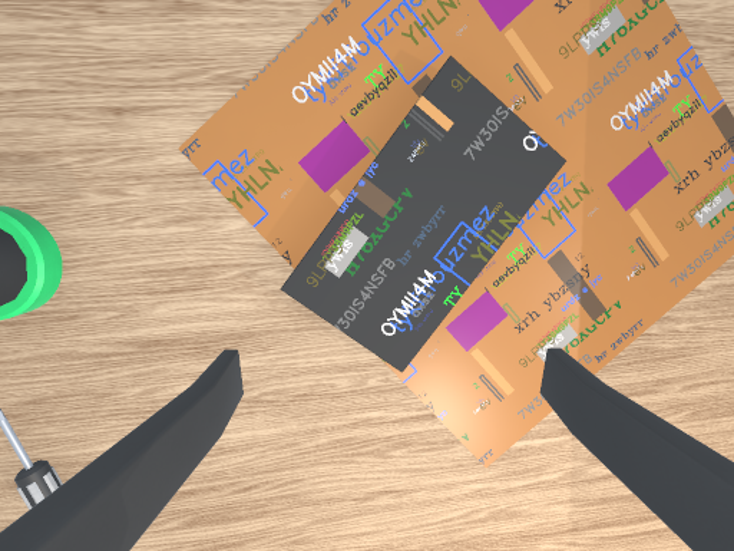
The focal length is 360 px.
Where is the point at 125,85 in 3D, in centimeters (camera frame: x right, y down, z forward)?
(-18.9, -14.8, 28.2)

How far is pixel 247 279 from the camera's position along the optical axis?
1.036 feet

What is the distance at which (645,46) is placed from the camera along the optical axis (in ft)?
1.031

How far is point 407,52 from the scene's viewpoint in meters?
0.296

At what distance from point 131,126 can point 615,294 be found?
45.5 centimetres

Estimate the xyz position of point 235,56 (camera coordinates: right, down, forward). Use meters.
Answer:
(-0.104, -0.173, 0.286)

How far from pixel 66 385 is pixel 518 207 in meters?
0.416

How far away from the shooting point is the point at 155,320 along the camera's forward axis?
314mm

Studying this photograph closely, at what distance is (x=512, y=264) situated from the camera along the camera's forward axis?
335mm

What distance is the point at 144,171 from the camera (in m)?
0.293

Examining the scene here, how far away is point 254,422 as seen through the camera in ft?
1.109

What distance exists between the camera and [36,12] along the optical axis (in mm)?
268

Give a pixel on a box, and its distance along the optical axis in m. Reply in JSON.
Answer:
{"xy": [425, 217], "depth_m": 0.290}

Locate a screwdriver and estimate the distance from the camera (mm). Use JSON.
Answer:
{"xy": [33, 474], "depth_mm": 305}

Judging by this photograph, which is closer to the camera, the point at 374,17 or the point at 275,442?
the point at 374,17

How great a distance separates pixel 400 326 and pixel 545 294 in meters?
0.149

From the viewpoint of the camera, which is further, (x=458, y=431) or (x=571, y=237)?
(x=458, y=431)

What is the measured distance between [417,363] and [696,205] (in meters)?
0.304

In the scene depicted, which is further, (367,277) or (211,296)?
(211,296)
